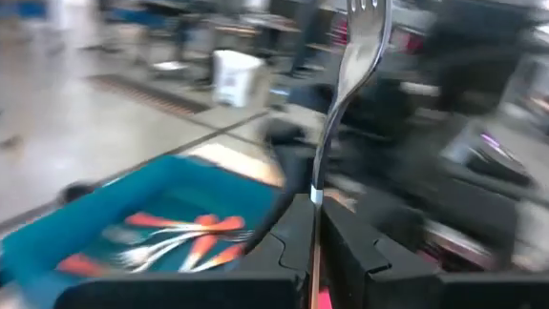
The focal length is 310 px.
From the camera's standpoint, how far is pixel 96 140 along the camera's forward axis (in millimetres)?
2411

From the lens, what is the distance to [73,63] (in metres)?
3.983

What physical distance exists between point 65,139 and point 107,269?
7.903 feet

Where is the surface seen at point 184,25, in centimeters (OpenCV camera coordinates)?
(-128.0, -185.5, 447.2)

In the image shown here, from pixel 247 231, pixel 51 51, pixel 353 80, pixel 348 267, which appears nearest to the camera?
pixel 348 267

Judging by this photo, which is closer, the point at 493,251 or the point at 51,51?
the point at 493,251

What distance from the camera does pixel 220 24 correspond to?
4849 mm

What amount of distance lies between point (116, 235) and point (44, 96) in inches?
126.49

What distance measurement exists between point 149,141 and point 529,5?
269.4cm

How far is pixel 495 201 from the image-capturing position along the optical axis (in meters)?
0.131

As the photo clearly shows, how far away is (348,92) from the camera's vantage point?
0.095 meters

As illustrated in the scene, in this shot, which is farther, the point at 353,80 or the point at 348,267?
the point at 353,80

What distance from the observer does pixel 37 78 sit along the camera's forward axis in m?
3.261

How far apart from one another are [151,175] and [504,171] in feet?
2.866

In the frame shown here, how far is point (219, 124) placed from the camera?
3281 mm

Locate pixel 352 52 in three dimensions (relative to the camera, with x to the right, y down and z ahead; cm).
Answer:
(2.5, -3.3, 9.9)

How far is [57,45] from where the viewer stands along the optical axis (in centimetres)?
443.9

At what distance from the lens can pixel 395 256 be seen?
63 millimetres

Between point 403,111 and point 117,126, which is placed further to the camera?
point 117,126

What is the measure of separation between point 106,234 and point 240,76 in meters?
3.431

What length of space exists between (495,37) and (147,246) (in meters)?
0.397

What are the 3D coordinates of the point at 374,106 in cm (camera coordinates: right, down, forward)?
(5.7, -2.7, 17.4)

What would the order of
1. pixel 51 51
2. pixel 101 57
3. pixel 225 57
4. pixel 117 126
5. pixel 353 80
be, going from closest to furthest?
1. pixel 353 80
2. pixel 117 126
3. pixel 225 57
4. pixel 51 51
5. pixel 101 57
